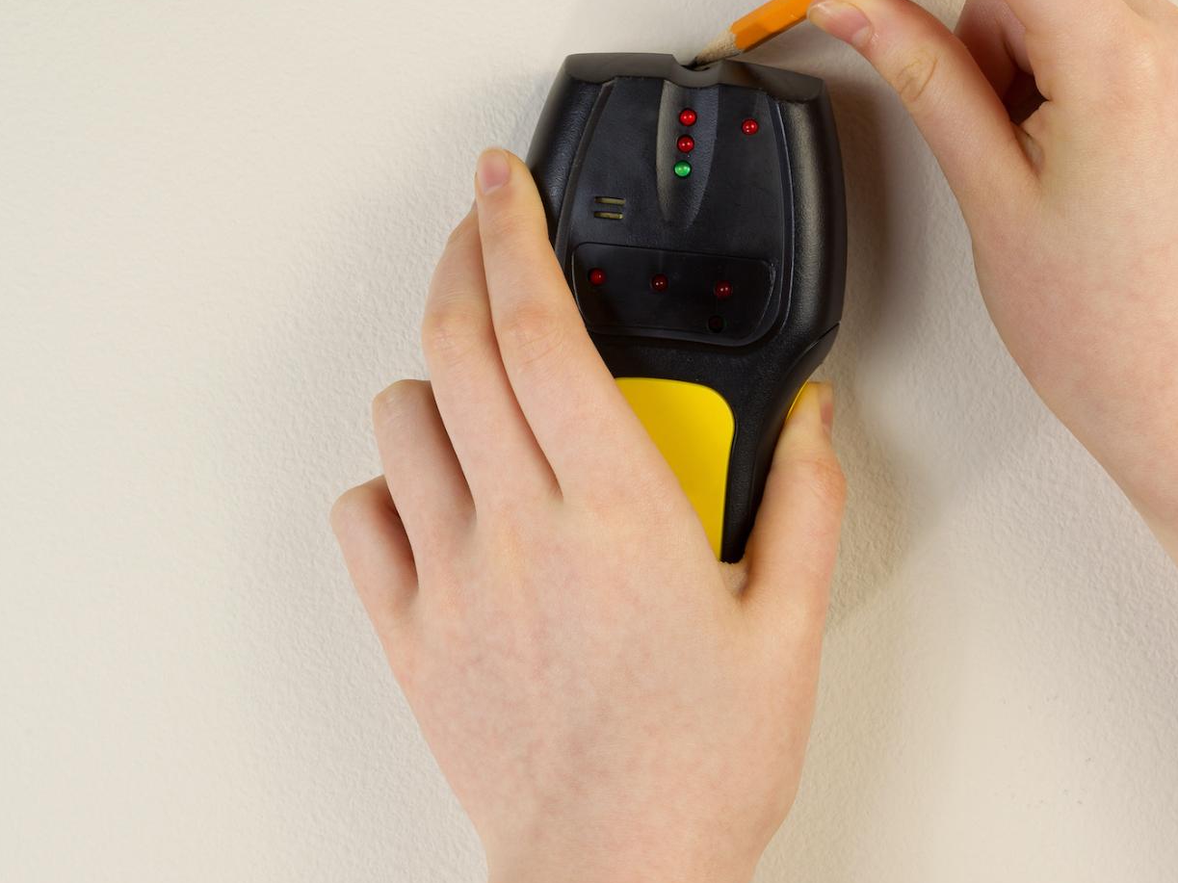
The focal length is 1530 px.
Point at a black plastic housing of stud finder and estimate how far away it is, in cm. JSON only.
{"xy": [700, 253], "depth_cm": 37.1}
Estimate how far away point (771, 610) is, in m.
0.348
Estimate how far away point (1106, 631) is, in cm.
40.3
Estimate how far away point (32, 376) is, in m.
0.414
